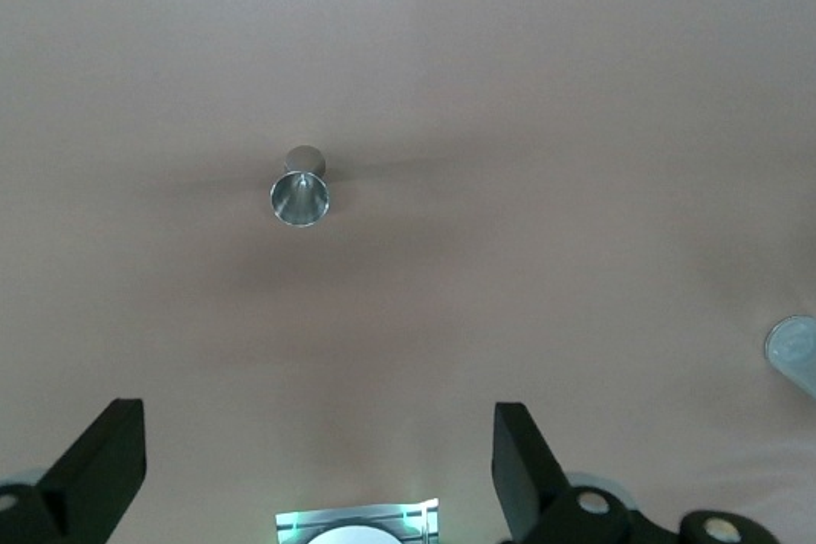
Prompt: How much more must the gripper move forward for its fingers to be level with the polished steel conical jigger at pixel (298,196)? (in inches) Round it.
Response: Still 14 inches.

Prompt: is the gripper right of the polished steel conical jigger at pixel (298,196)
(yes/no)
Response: Yes.

